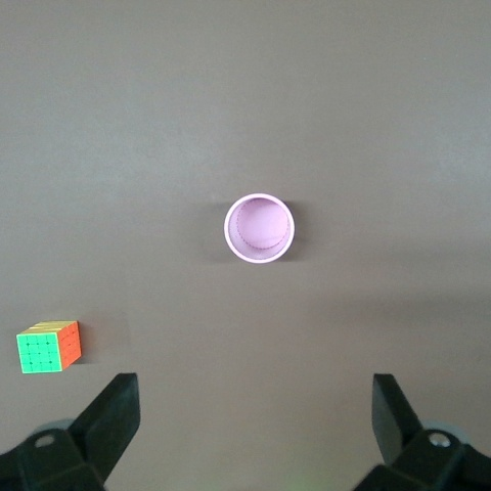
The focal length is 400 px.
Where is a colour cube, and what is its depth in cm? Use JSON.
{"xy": [49, 345], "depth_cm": 56.8}
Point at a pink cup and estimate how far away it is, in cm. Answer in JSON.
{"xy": [259, 225], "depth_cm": 60.1}
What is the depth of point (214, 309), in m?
0.622
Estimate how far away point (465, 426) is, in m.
0.649
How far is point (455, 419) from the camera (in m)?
0.648
